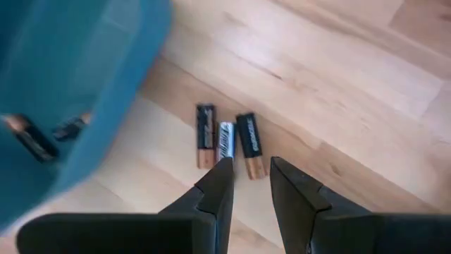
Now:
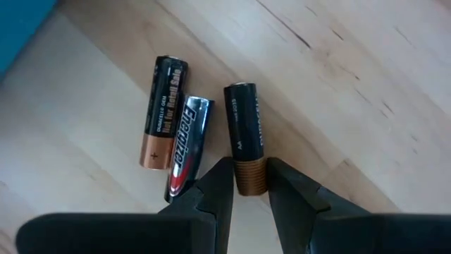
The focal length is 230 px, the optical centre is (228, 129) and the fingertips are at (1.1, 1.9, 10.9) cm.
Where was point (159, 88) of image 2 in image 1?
[201, 122]
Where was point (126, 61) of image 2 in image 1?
[179, 111]
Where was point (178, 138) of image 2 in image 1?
[220, 148]
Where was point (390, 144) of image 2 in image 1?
[349, 127]
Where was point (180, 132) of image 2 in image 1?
[221, 144]
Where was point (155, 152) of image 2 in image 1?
[206, 159]
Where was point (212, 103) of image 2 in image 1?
[235, 125]
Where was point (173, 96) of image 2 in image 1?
[210, 125]
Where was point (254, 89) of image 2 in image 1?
[253, 114]
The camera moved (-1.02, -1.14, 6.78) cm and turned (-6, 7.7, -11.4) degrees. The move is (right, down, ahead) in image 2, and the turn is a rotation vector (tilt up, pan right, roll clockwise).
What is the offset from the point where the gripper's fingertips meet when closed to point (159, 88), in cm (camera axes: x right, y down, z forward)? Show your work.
In image 1: (201, 122)
Lens distortion: small
Corrected for the turn = (201, 122) rotated by (6, -7.7, 11.4) degrees = (173, 89)
Disparity in x = 173 − 159 = 14 px
Pixels from centre = 173 − 228 = -55 px
Depth = (focal length × move right − pixels from centre × move ahead) / disparity = (230 × (-1.02) − (-55) × 6.78) / 14 = (-234.6 − (-372.9)) / 14 = 138.3 / 14 = 9.9 cm
Right of the camera = (x − centre x) × depth / focal length = (159 − 228) × 9.9 / 230 = -3.0 cm
Down from the camera = (y − centre y) × depth / focal length = (88 − 129) × 9.9 / 230 = -1.8 cm
Offset = (right, down, depth) − fingertips = (-3.0, -1.8, 9.9) − (1.1, 1.9, 10.9) = (-4.1, -3.7, -1.0) cm
Is that point where the fingertips would close? no
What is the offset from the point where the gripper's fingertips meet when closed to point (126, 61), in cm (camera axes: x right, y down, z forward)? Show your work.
In image 1: (179, 111)
Lens distortion: small
Corrected for the turn = (179, 111) rotated by (6, -7.7, 11.4) degrees = (152, 72)
Disparity in x = 152 − 126 = 26 px
Pixels from centre = 152 − 228 = -76 px
Depth = (focal length × move right − pixels from centre × move ahead) / disparity = (230 × (-1.02) − (-76) × 6.78) / 26 = (-234.6 − (-515.28)) / 26 = 280.68 / 26 = 10.8 cm
Right of the camera = (x − centre x) × depth / focal length = (126 − 228) × 10.8 / 230 = -4.8 cm
Down from the camera = (y − centre y) × depth / focal length = (61 − 129) × 10.8 / 230 = -3.2 cm
Offset = (right, down, depth) − fingertips = (-4.8, -3.2, 10.8) − (1.1, 1.9, 10.9) = (-5.9, -5.1, -0.1) cm
Is that point where the fingertips would close? no
